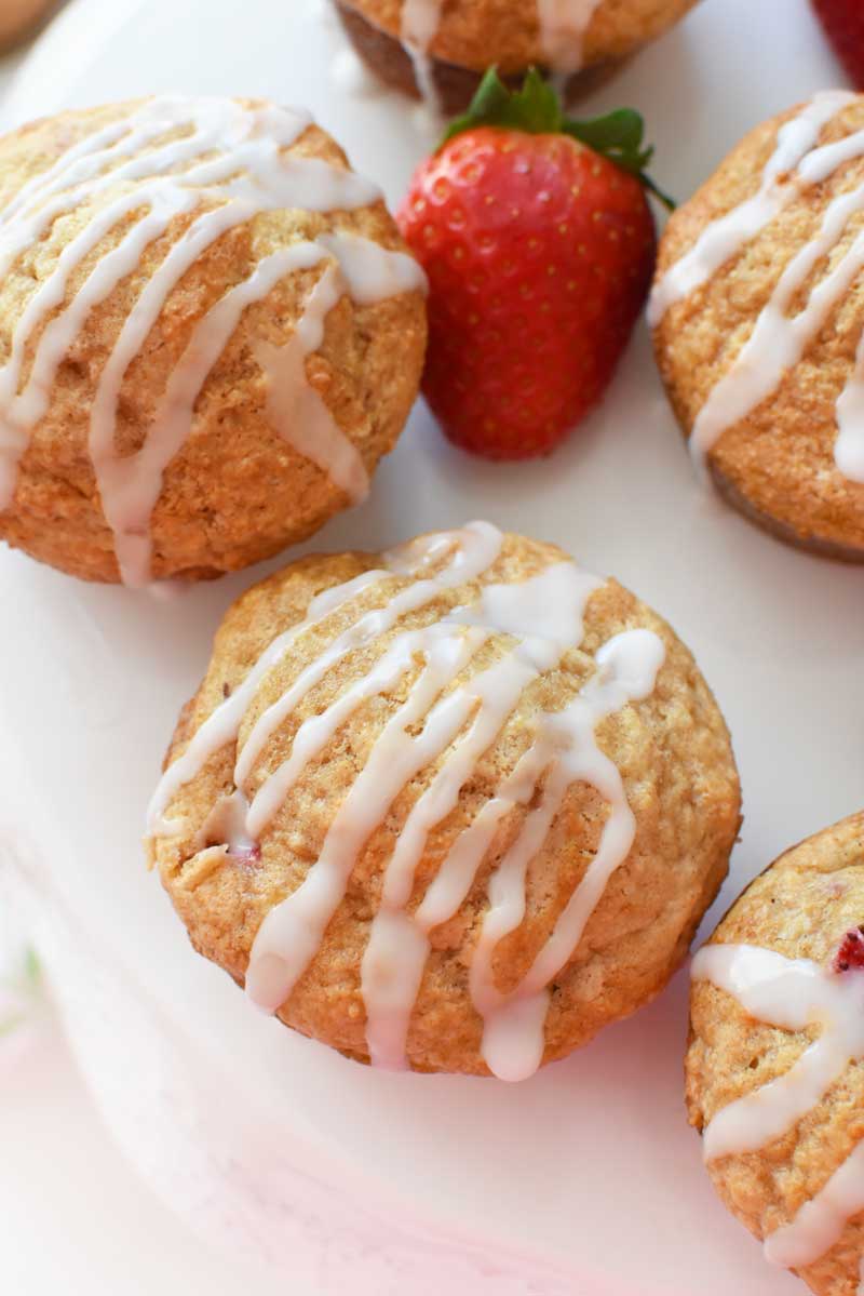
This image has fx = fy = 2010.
Question: How much jaw opening does the fresh strawberry @ column 530, row 265 require (centimeters)? Digits only.
Answer: 3.1

Question: How wide is the glazed muffin @ column 448, row 802 where the fingers would close on it (centimeters)? Digits only.
Answer: 6.8

Question: Along the viewing direction, how far away is the strawberry stem (centimeters)? Digits only.
Answer: 25.8

Question: What is the depth value of the fresh strawberry @ column 530, row 265 (centimeters)? Digits only.
Answer: 25.4

Question: Okay, and how long is the fresh strawberry @ column 530, row 265 (centimeters)? Digits only.
Answer: 4.8

